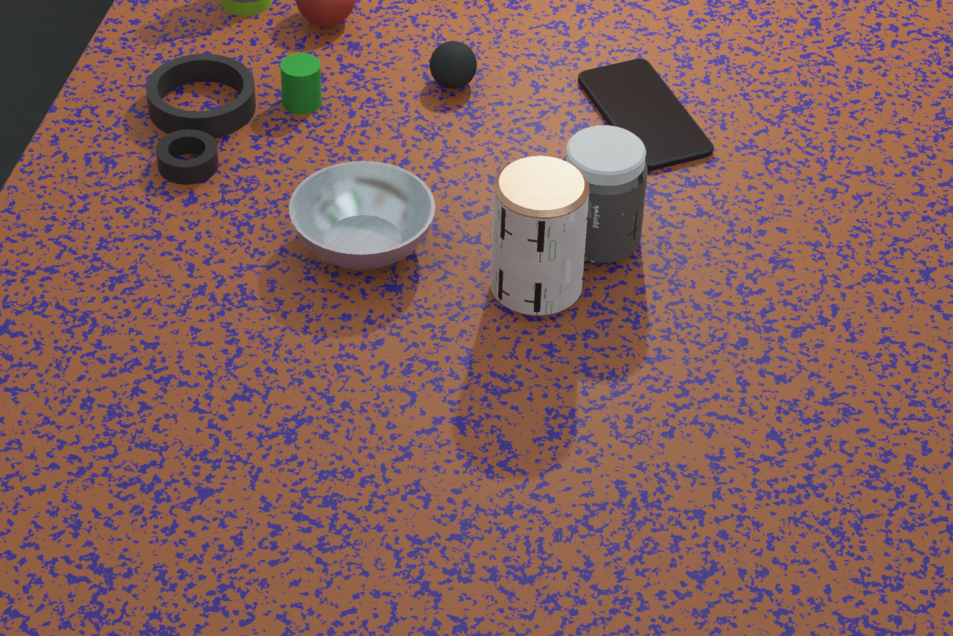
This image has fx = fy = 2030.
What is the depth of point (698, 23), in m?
1.917
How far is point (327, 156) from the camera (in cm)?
175.7
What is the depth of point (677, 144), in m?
1.767
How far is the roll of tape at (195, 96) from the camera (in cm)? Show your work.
Real size ~ 9.4 cm
Edges: (147, 96), (255, 96)
Size in pixels = 255 - 147 = 108 px
Distance from the camera = focal length * real size / size in pixels = 2030 * 9.4 / 108 = 176.7 cm
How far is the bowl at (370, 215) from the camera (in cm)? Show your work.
Real size ~ 11.7 cm
Edges: (289, 215), (433, 215)
Size in pixels = 433 - 289 = 144 px
Distance from the camera = focal length * real size / size in pixels = 2030 * 11.7 / 144 = 164.9 cm
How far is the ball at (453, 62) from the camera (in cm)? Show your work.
Real size ~ 4.2 cm
Edges: (453, 41), (453, 88)
Size in pixels = 88 - 41 = 47 px
Distance from the camera = focal length * real size / size in pixels = 2030 * 4.2 / 47 = 181.4 cm
